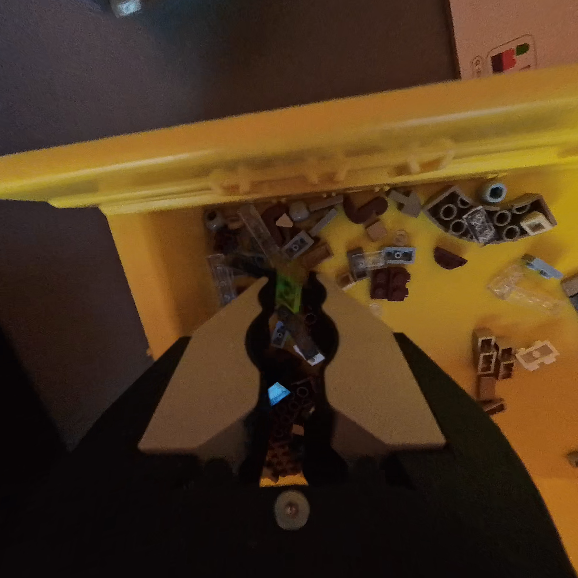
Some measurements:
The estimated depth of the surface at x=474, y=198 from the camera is 5 inches.
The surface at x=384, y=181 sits 4 inches from the camera.
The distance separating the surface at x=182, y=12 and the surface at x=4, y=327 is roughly 8 inches.
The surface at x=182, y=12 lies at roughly 5 inches from the camera.
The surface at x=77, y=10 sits 5 inches from the camera.
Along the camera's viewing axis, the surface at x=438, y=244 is 6 inches out.
